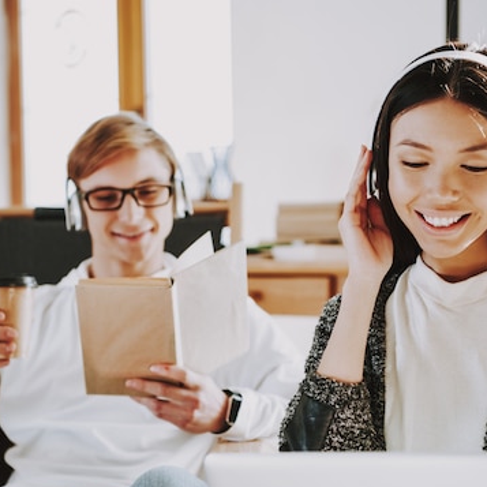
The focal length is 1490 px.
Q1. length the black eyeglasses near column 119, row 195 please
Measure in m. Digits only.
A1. 0.13

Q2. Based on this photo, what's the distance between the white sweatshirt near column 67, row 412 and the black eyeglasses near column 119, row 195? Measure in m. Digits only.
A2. 0.32

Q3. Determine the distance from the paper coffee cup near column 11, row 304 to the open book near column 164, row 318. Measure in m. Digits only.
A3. 0.21

